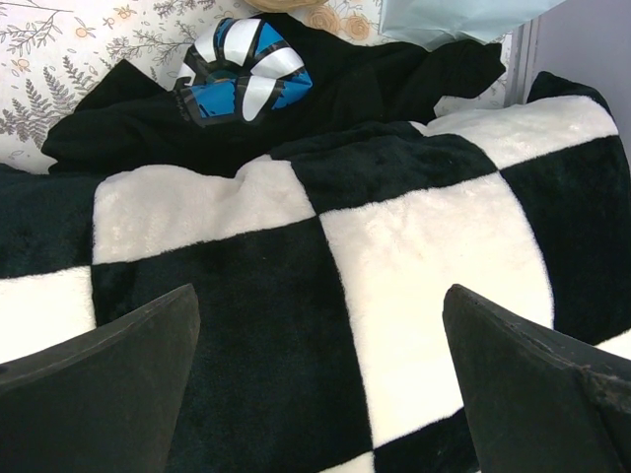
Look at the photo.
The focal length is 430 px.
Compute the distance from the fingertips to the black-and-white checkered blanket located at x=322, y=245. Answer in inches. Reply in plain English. From the fingertips, the distance to the black-and-white checkered blanket comes to 4.9 inches.
